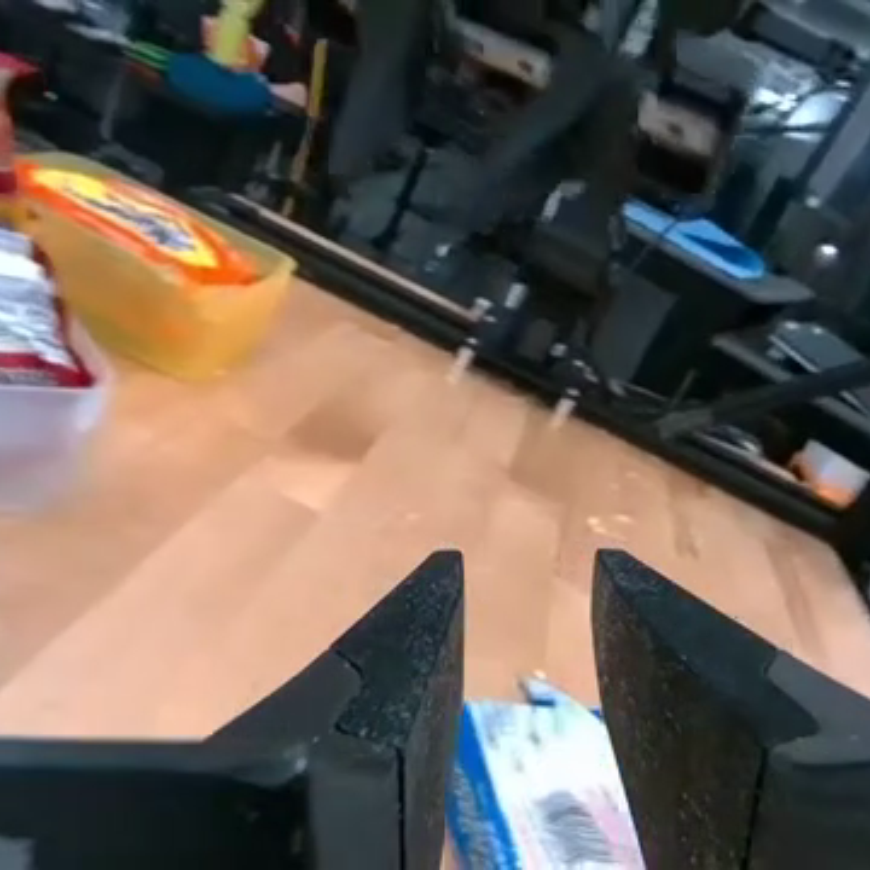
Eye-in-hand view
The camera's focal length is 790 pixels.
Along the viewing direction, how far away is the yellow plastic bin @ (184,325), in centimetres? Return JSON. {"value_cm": 46.8}
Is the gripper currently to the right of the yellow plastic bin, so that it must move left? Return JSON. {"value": true}
